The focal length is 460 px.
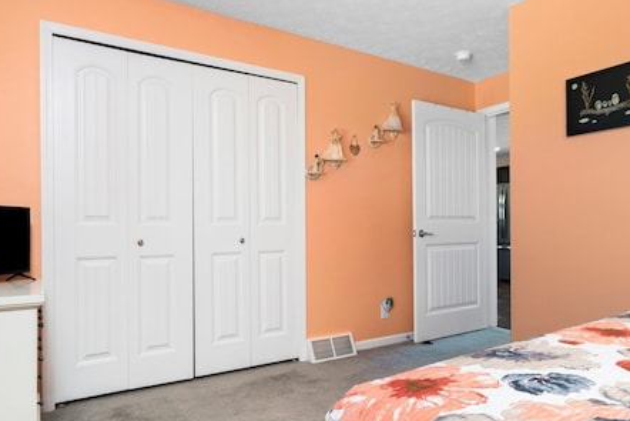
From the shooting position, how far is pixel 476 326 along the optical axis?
4125 mm

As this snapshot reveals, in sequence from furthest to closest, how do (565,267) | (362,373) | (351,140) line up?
(351,140) → (362,373) → (565,267)

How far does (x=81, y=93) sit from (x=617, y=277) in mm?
3106

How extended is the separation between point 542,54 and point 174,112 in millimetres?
2287

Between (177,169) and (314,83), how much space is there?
1.21 meters

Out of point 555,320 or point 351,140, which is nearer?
point 555,320

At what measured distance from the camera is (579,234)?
2.50 m

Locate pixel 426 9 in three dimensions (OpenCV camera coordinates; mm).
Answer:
(723, -1289, 2914)

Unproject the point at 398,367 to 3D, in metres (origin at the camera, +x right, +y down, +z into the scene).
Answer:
(0.58, 1.09, 3.15)

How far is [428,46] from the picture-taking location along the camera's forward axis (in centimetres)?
351

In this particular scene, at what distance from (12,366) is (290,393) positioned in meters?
1.41

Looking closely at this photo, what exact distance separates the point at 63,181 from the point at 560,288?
9.44 ft

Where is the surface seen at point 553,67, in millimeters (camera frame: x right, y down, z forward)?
(1409, -839, 2619)

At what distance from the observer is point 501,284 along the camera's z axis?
7.21m

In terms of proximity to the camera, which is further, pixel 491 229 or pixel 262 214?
pixel 491 229

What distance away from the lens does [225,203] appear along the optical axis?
3.13m

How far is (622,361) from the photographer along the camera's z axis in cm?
101

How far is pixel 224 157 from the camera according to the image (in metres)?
3.12

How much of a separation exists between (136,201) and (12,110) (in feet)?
2.50

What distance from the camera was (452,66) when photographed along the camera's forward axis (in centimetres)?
390

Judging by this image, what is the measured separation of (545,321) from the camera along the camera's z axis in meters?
2.67

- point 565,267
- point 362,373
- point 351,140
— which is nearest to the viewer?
point 565,267

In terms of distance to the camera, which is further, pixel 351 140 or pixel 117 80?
pixel 351 140
